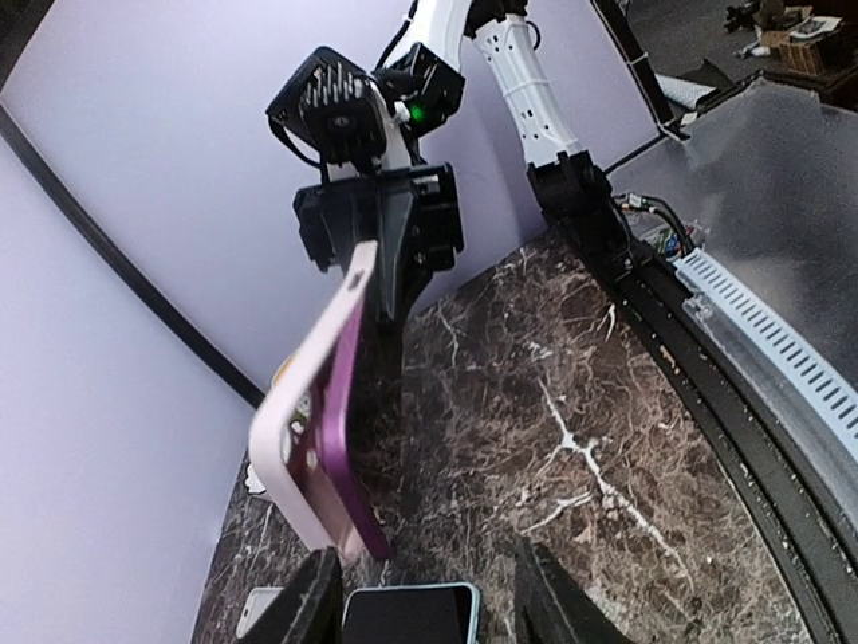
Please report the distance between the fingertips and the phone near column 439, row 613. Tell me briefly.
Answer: Looks like 12.5 inches.
